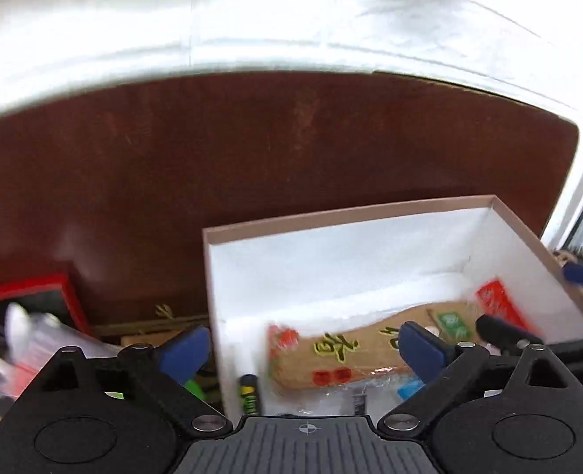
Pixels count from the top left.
The range offset of the spot at pixel (x=344, y=56) beyond the spot at pixel (x=86, y=373) is 154 millimetres.
The range offset of the spot at pixel (x=548, y=138) beyond the spot at pixel (x=387, y=438) is 239 millimetres.
The range offset of the spot at pixel (x=324, y=62) beyond the spot at pixel (x=42, y=135) is 59 millimetres.
Looking through the camera, the spot at pixel (x=232, y=9) is about 184 millimetres away.
The spot at pixel (x=324, y=62) and the spot at pixel (x=42, y=135) are 213 millimetres apart.
